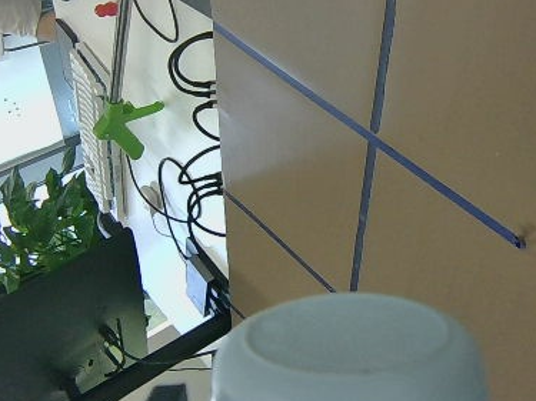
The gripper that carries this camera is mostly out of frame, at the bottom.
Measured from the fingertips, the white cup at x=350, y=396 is 2 in away.
